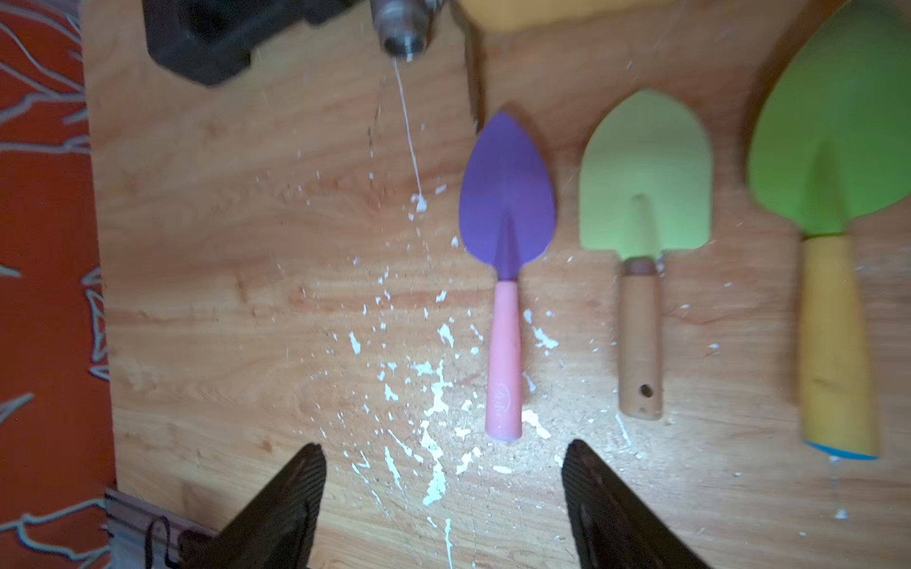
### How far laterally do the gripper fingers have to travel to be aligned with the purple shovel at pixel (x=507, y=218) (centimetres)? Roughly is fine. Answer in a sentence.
The left/right displacement of the purple shovel at pixel (x=507, y=218) relative to the tool tip is 5 cm to the right.

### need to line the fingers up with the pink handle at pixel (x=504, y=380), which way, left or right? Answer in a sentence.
The lateral correction needed for the pink handle at pixel (x=504, y=380) is to the right.

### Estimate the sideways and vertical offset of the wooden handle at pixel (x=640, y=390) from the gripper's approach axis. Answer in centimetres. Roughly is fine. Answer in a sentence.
Aligning the claw with the wooden handle at pixel (x=640, y=390) in the tool frame takes 11 cm to the right and 5 cm down.

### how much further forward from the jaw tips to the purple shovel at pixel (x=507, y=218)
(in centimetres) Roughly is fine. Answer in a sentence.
In the pointing direction, the distance still to close between the jaws and the purple shovel at pixel (x=507, y=218) is 17 cm.

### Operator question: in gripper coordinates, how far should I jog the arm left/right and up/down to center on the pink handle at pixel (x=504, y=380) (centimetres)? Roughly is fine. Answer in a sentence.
The alignment correction needed for the pink handle at pixel (x=504, y=380) in gripper coordinates is 4 cm to the right and 7 cm down.

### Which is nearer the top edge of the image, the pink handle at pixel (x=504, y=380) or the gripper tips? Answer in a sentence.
The pink handle at pixel (x=504, y=380) is closer to the top edge than the gripper tips.

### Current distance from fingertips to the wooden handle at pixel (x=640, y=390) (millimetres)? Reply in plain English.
Straight-line range from the fingertips to the wooden handle at pixel (x=640, y=390): 149 mm.

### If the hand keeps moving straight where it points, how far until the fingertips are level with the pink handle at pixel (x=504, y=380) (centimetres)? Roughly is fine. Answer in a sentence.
Depth-wise, along the approach, the pink handle at pixel (x=504, y=380) lies in front of the fingers by 11 cm.

